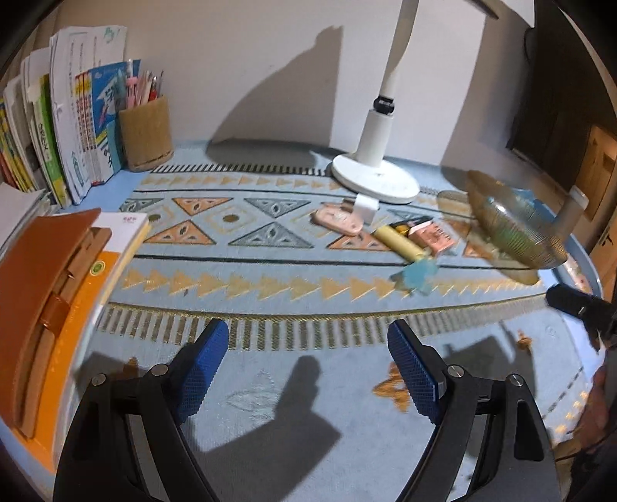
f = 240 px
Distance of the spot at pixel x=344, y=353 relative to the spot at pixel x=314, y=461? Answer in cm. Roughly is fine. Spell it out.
eight centimetres

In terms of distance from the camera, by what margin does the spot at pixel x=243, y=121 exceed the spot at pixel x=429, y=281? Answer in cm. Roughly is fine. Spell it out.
fifteen centimetres

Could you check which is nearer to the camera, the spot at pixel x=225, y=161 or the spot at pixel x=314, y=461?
the spot at pixel x=314, y=461

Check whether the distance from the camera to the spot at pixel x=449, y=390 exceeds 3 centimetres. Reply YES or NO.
YES

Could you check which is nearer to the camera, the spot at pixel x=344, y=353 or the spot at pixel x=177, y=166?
the spot at pixel x=344, y=353

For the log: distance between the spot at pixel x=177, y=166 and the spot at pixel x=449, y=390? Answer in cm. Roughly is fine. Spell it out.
forty-three centimetres

